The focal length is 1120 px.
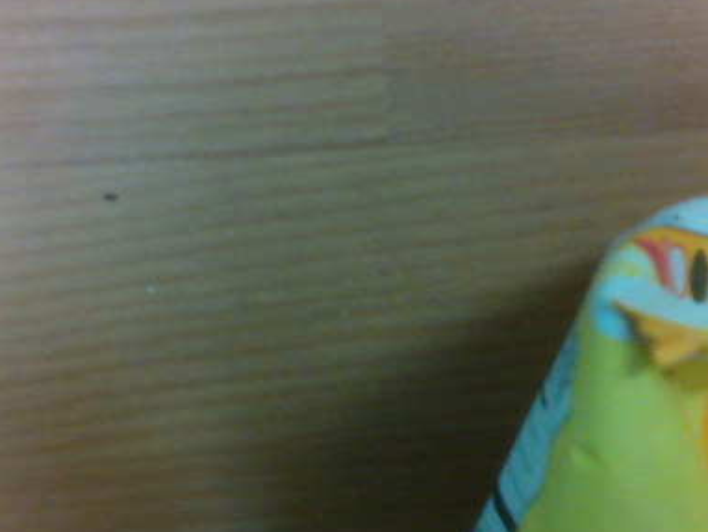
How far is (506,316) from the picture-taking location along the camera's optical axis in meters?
0.162

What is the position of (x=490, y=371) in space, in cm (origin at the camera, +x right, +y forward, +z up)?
(2.0, 16.3, -1.5)

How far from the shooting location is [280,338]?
6.23 inches

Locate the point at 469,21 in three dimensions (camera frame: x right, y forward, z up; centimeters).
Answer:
(1.6, 15.5, 3.3)

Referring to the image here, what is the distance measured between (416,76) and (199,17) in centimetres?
3.0

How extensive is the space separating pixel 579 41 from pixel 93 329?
78 mm

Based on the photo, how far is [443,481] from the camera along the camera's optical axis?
0.165 metres

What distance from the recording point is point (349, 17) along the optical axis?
0.152m

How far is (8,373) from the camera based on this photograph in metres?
0.154

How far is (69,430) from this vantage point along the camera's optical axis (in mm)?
156

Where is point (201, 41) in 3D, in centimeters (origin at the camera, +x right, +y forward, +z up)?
(-2.0, 15.0, 3.0)

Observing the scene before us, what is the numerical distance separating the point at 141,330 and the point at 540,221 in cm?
5.8

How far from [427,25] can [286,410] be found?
0.057 metres

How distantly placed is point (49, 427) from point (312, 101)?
0.190 ft

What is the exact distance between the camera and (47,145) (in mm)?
150

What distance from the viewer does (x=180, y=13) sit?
0.149 metres

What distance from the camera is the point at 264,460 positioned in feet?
0.527
